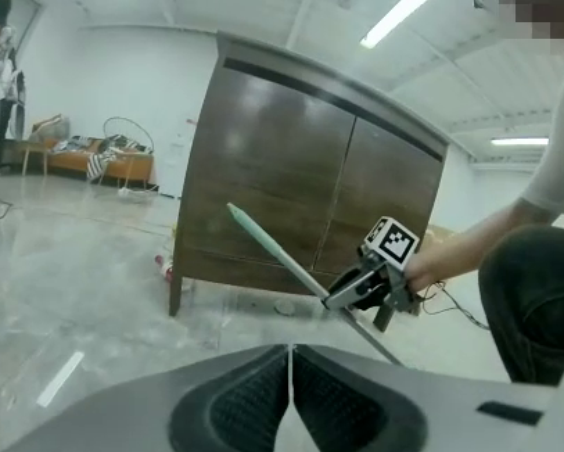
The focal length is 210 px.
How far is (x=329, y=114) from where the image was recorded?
1.724 feet

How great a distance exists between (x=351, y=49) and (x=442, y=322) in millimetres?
3728

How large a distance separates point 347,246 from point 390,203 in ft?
0.654

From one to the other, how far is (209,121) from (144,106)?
3.475m

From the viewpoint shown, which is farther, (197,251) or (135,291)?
(135,291)

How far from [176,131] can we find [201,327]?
3038 mm

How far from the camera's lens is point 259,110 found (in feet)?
1.588

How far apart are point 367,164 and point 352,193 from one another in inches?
3.92

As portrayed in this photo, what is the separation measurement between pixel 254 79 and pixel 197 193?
1.036 ft

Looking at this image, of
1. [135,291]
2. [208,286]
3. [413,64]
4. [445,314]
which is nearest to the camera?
[135,291]

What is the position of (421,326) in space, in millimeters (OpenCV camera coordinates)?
(686, 487, 836)

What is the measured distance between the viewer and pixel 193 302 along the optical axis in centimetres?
62.6

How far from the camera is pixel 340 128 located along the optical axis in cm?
54.0

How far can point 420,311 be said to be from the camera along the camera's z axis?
1.002m

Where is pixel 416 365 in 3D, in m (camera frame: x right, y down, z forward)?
(0.461, 0.474, 0.549)

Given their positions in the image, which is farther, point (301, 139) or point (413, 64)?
point (413, 64)

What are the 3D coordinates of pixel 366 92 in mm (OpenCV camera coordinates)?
(239, -388, 523)

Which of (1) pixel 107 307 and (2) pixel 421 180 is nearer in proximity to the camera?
(1) pixel 107 307

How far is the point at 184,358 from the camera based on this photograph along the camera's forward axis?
402 millimetres

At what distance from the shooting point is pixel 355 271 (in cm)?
37.9

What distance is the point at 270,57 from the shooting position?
455mm

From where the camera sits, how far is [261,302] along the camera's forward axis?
2.459 feet

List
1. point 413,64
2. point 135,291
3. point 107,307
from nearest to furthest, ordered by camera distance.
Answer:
point 107,307 → point 135,291 → point 413,64
